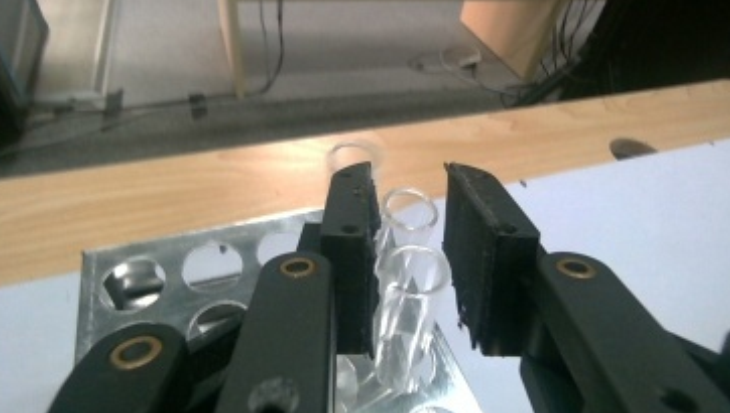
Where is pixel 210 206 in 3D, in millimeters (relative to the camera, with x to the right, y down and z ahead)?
(-99, 0, 280)

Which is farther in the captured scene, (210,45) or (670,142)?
(210,45)

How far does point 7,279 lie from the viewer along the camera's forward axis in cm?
22.8

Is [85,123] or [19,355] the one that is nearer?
[19,355]

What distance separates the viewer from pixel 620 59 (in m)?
1.313

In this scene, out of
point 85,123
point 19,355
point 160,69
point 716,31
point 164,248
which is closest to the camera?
point 164,248

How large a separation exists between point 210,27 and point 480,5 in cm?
121.0

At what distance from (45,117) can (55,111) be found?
36mm

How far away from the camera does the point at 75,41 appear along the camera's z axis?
1.629 m

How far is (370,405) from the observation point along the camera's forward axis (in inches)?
4.26

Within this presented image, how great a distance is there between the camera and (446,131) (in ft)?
1.208

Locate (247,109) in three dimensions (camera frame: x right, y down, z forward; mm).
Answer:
(-394, -324, 1447)

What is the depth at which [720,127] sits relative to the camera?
0.426 m

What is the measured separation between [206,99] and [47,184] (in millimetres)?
1278

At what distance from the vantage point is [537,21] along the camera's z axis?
166.0cm

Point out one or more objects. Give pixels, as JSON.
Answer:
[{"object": "clear glass test tube", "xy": [404, 315]}]

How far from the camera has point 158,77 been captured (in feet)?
4.991

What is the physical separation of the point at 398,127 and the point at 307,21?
5.984 feet
